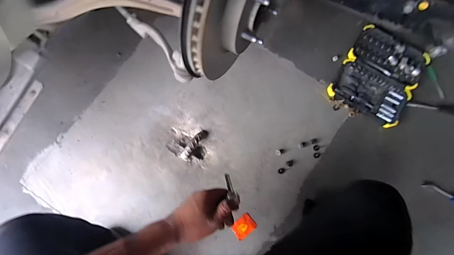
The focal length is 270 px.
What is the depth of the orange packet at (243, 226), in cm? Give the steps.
Endpoints: (234, 234), (252, 218)
Actual span ≈ 7.6 cm
Span in pixels = √((252 − 234)² + (234 − 218)²) = 24 px
Depth = focal length × actual span / span in pixels = 270 × 7.6 / 24 = 85.5 cm
